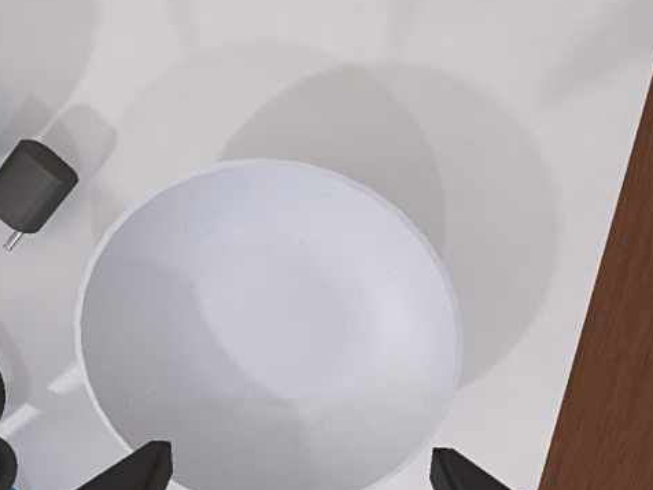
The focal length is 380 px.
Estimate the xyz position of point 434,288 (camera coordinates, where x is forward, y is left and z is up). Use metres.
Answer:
(0.184, -0.049, -0.020)

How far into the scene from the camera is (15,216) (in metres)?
0.182

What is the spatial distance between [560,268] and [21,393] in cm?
32.6

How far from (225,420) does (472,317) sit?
154 millimetres

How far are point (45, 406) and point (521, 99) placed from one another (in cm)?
32.4

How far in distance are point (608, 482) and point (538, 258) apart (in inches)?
47.54

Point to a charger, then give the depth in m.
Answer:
(26, 190), 0.179 m

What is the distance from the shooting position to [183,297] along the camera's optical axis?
20.9 cm

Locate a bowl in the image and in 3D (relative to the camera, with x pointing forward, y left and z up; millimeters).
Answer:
(269, 334), at (217, 33, -51)

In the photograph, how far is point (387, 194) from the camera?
0.670ft

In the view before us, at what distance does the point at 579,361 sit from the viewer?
971 millimetres

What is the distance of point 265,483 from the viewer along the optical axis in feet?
0.698

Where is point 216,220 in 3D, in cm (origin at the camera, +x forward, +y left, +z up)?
(19.1, 5.7, 1.3)

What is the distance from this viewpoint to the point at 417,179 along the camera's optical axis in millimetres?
203

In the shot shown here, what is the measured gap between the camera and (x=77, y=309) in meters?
0.175

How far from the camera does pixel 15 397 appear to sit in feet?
0.747
